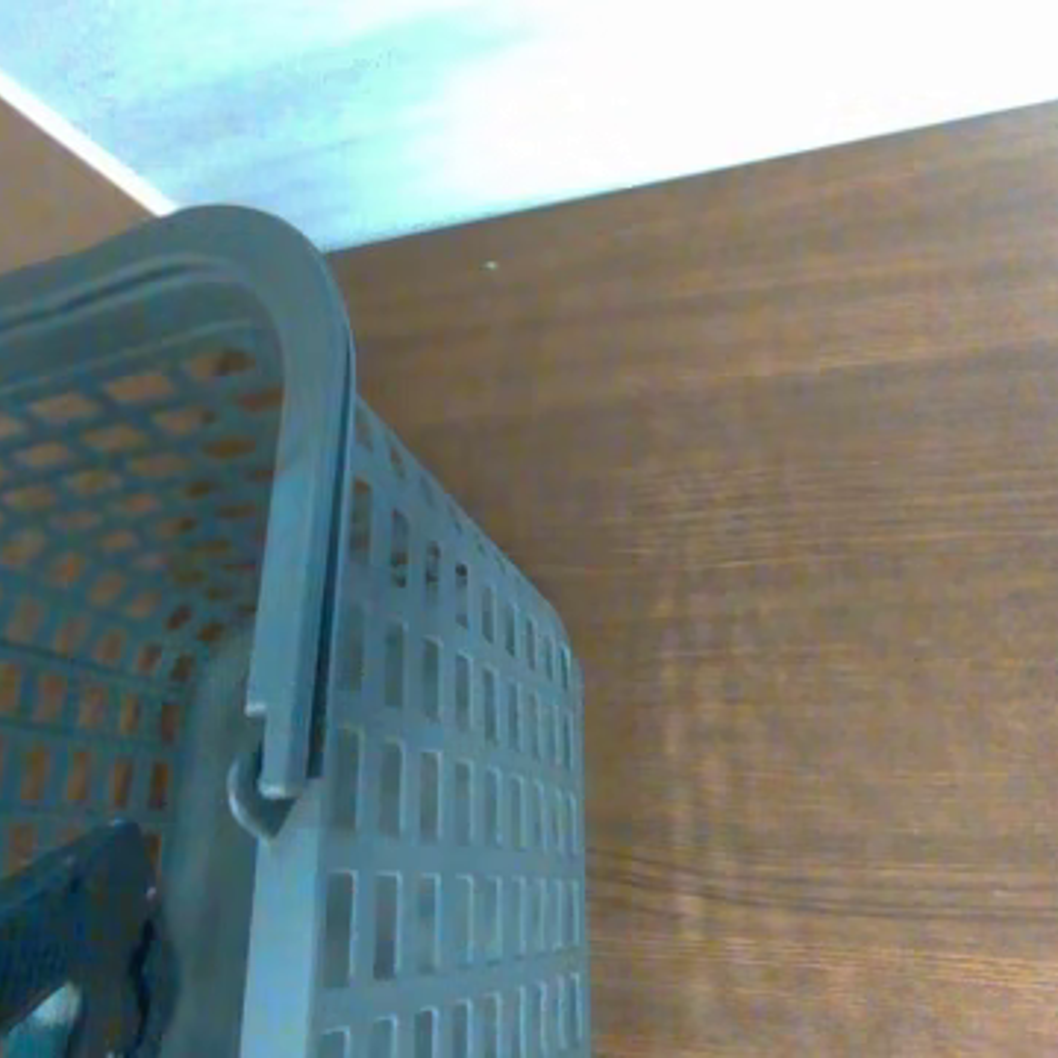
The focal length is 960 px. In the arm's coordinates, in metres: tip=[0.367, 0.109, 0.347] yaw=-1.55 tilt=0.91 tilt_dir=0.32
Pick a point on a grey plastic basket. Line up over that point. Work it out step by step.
Grey plastic basket: at (74, 527)
Going straight down, the gripper lands at: (931, 915)
Gap right in the image ≈ -0.330 m
Gap up in the image ≈ 0.155 m
Image right, in the arm's axes = (cos(yaw), sin(yaw)) = (cos(-1.55), sin(-1.55)) = (0.021, -1.000)
Image up, in the arm's axes = (-sin(yaw), cos(yaw)) = (1.000, 0.021)
Move = gap right · image right + gap up · image up = -0.330 · (0.021, -1.000) + 0.155 · (1.000, 0.021) = (0.148, 0.333) m
Target = tip + move = (0.367, 0.109) + (0.148, 0.333) = (0.515, 0.442) m
Length of the move = √(0.148² + 0.333²) = 0.364 m
Lined up before moving (within 0.02 m)? 0.364 ≥ 0.02, so no
